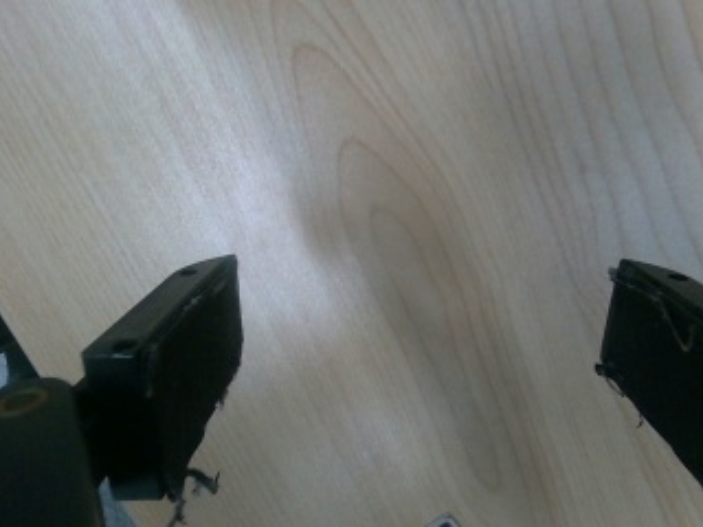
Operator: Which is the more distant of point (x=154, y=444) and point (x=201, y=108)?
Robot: Point (x=201, y=108).
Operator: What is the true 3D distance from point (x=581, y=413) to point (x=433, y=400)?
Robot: Approximately 4.9 cm.
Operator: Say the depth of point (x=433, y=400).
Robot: Approximately 15.7 cm.
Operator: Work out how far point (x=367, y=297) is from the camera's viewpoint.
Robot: Approximately 15.1 cm.
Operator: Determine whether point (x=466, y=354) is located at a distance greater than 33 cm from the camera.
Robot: No.
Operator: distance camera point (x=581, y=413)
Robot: Approximately 15.4 cm.
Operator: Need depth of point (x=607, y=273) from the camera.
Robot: Approximately 14.4 cm.
